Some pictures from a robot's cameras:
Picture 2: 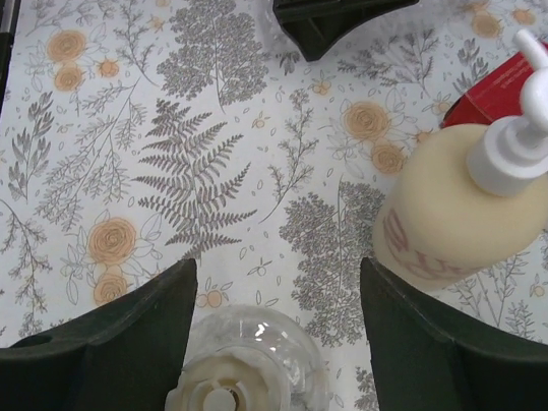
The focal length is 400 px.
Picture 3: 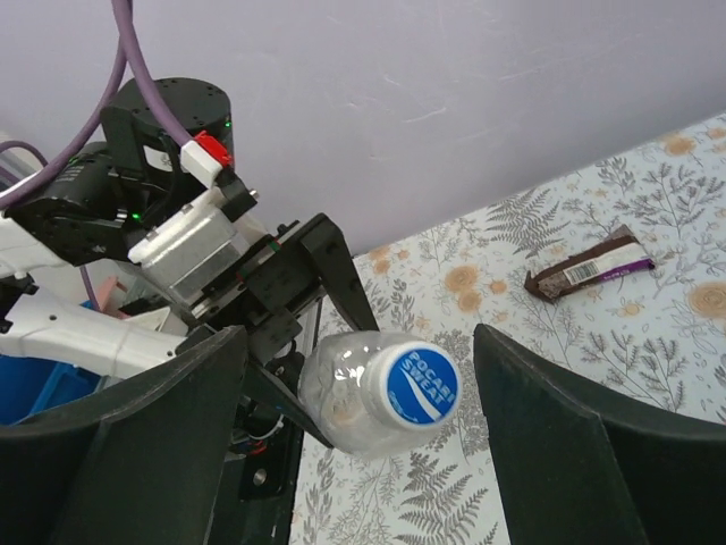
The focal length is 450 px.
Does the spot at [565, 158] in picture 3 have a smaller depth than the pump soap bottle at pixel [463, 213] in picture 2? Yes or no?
no

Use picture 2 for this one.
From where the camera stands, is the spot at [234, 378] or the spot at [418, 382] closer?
spot at [418, 382]

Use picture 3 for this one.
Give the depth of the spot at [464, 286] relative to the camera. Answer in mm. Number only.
570

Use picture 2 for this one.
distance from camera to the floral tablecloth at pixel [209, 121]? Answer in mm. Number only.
360

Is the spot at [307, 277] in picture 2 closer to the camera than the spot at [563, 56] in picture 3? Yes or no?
yes

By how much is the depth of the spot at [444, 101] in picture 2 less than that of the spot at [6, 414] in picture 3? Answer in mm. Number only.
673

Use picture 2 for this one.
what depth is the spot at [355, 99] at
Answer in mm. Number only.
361

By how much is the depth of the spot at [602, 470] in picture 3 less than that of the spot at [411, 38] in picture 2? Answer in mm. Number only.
314

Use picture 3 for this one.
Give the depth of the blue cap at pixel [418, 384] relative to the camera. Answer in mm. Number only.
163

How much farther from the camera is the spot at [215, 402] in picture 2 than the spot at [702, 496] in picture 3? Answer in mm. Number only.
58

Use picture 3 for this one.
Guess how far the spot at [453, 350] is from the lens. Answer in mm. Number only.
521

